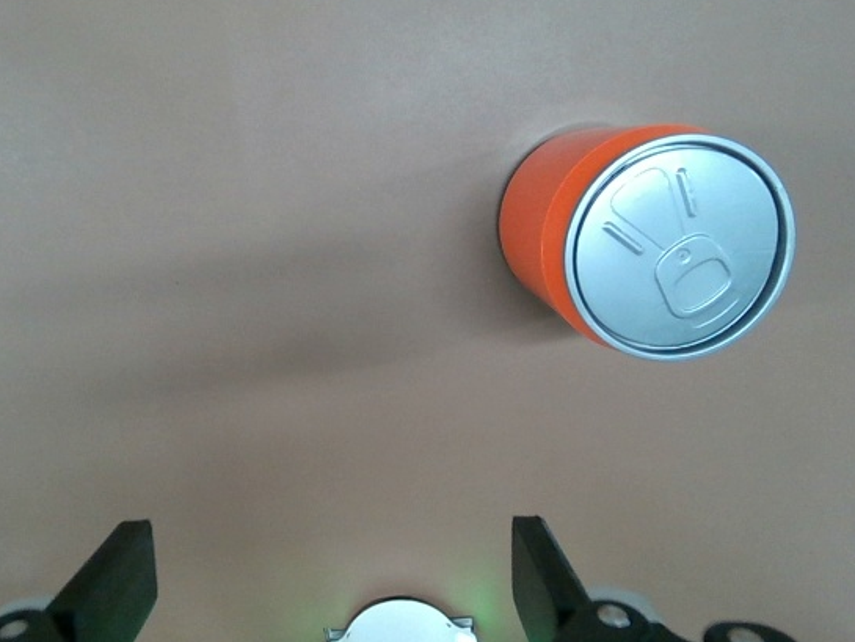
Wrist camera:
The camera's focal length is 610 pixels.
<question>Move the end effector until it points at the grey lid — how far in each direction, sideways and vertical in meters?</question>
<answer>right: 0.231 and up: 0.080</answer>
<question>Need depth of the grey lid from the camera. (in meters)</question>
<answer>0.427</answer>
